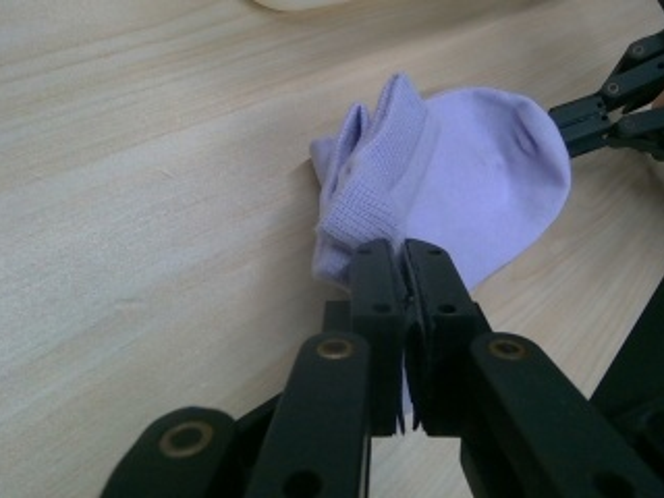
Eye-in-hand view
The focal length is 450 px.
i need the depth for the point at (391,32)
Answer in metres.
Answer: about 0.222m
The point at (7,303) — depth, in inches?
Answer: about 4.8in
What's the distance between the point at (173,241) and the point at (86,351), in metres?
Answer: about 0.040m
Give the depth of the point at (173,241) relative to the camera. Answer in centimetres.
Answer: about 14.6cm
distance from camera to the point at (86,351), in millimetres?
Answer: about 127mm
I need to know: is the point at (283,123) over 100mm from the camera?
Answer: yes
